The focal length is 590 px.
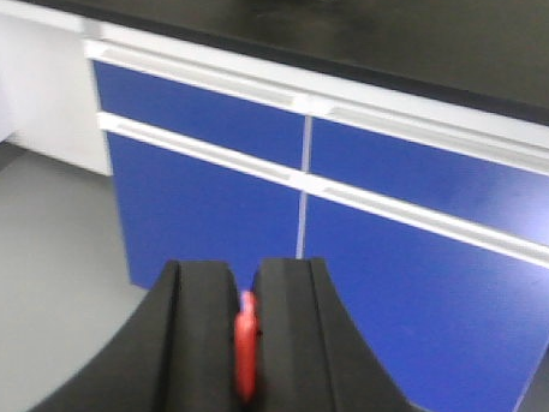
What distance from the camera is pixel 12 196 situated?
64.12 inches

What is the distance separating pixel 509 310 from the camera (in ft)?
2.951

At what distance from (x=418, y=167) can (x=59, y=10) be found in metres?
0.585

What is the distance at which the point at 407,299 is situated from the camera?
3.213 ft

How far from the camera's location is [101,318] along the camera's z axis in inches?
52.79

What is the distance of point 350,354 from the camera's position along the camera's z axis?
0.088m

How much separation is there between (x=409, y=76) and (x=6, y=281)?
1.104m

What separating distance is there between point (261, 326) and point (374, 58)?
700 mm

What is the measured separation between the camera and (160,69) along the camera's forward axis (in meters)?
0.894

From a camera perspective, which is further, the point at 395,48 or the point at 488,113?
the point at 395,48

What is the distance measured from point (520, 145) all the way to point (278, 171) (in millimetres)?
353

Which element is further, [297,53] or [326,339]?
[297,53]

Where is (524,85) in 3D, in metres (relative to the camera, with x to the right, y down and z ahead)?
(0.293, -0.142, 0.706)

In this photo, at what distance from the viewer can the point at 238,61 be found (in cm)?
81.5

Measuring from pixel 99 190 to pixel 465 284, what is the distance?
3.590ft

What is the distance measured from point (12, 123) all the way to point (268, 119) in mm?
1149

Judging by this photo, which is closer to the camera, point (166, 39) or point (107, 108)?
point (166, 39)

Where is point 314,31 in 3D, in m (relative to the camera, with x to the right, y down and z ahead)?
(0.055, -0.241, 0.804)

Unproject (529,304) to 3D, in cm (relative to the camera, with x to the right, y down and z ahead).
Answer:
(35.8, 13.7, 87.8)

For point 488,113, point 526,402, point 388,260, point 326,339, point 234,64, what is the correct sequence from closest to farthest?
point 326,339 → point 488,113 → point 234,64 → point 388,260 → point 526,402

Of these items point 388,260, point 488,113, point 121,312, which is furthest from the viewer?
point 121,312

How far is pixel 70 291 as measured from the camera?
1391 mm

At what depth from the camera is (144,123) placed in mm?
983
